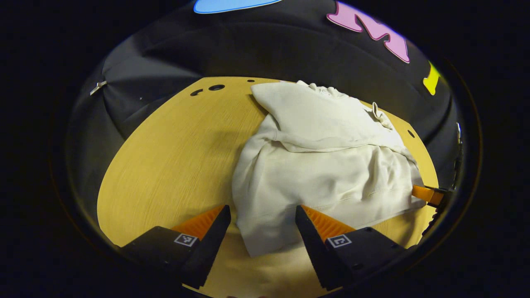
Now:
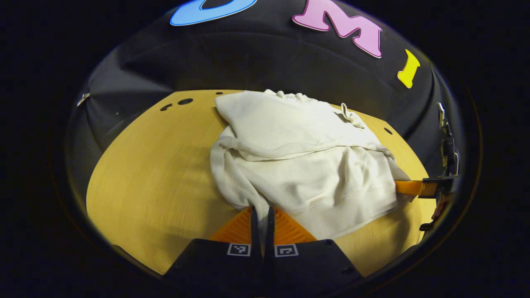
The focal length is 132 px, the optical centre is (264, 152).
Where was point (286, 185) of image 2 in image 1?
[324, 177]
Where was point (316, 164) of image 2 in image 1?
[351, 160]
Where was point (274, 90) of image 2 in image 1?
[307, 82]
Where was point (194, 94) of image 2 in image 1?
[226, 80]
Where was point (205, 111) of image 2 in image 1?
[240, 98]
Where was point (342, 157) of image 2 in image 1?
[372, 155]
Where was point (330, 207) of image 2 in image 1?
[358, 202]
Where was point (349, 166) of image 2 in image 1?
[378, 165]
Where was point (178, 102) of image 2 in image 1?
[209, 88]
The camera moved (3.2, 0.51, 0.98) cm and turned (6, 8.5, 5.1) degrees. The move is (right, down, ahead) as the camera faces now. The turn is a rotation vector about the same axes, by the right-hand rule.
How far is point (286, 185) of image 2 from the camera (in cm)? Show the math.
Match in image 1: (324, 177)
Lens distortion: too large to triangulate
Depth ≈ 15.9 cm
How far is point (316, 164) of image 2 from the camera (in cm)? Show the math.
Match in image 1: (351, 160)
Lens distortion: too large to triangulate
Depth ≈ 19.3 cm
